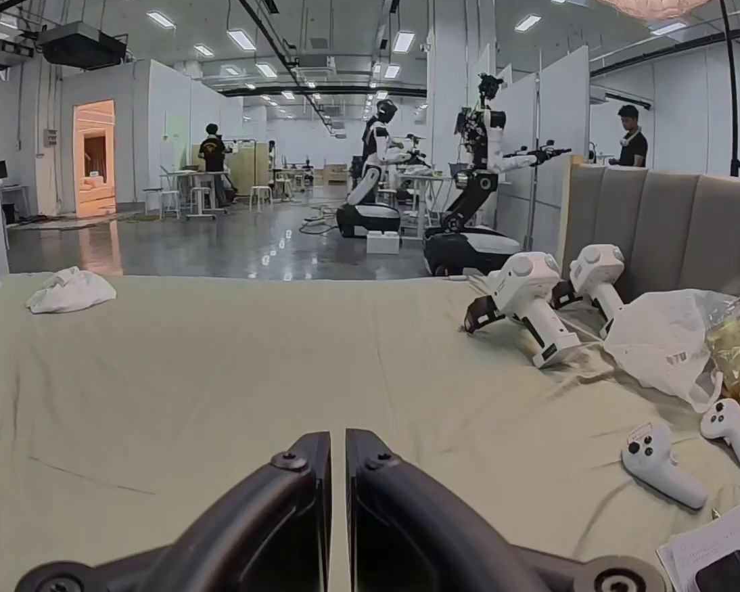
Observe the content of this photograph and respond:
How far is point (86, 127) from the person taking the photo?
5.696 m

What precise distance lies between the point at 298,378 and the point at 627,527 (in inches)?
18.84

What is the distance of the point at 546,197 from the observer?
10.020 ft

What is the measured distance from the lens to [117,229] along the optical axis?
4.591 m

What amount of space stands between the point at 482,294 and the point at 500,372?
40.8 cm

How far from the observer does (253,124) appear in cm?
674.9

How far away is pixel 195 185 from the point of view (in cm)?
582.9

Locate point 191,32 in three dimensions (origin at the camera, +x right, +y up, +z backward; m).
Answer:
(-3.497, 5.176, -5.843)

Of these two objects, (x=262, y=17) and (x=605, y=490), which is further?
(x=262, y=17)

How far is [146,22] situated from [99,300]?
781.8 centimetres

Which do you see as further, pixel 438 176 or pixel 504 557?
pixel 438 176

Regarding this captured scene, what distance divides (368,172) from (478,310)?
3573 millimetres

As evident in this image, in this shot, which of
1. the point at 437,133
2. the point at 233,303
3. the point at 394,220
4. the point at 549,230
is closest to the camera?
the point at 233,303

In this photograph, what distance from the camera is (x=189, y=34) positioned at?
5.855 meters

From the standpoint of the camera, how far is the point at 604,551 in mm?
270

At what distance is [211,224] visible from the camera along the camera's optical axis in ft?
16.421

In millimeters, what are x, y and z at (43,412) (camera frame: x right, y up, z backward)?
(-450, -174, -393)

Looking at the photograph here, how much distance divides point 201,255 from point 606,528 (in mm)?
3675

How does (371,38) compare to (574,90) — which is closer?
(574,90)

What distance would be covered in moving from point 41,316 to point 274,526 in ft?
3.172

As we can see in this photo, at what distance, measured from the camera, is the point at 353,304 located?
0.902 meters

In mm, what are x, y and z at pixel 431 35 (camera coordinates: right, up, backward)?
(1032, 4081, -5114)

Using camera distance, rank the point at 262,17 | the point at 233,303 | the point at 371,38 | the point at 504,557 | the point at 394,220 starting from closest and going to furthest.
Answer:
the point at 504,557, the point at 233,303, the point at 394,220, the point at 262,17, the point at 371,38
